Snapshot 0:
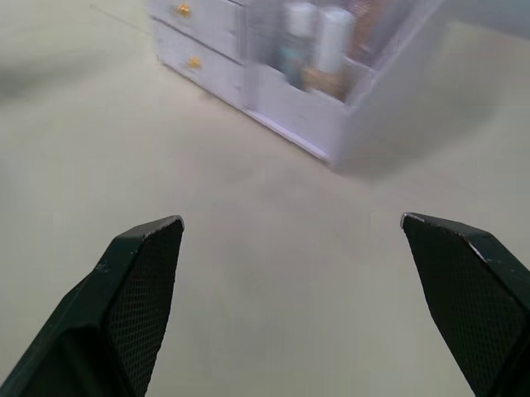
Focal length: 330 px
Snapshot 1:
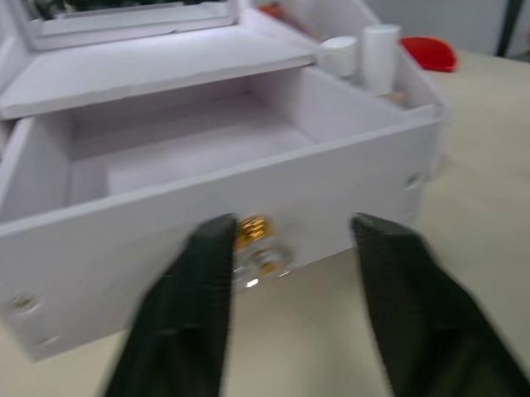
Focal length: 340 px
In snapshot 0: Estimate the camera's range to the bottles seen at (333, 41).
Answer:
25.9 centimeters
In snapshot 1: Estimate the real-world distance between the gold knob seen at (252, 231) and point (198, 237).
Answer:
1.9 centimeters
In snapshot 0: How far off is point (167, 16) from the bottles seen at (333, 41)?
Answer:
17.8 centimeters
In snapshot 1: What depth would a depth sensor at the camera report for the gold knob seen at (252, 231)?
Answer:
9.8 centimeters
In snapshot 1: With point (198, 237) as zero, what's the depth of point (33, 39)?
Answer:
15.3 centimeters
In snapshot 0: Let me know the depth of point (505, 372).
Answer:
6.1 centimeters
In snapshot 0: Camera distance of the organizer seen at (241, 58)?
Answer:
29.3 centimeters
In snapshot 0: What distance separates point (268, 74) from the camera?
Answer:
30.1 centimeters
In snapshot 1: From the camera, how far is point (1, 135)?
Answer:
14.8 centimeters
